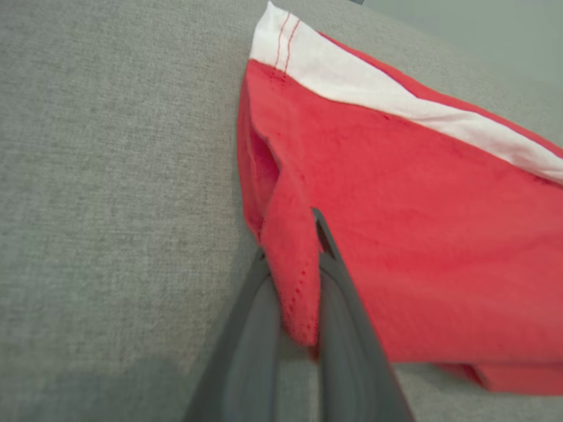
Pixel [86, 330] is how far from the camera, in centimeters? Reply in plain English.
The distance from the camera to pixel [86, 330] is 7.6 cm.
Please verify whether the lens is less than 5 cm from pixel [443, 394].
no
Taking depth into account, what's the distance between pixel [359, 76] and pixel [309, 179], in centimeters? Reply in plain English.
Between pixel [359, 76] and pixel [309, 179], the distance is 6.8 cm.
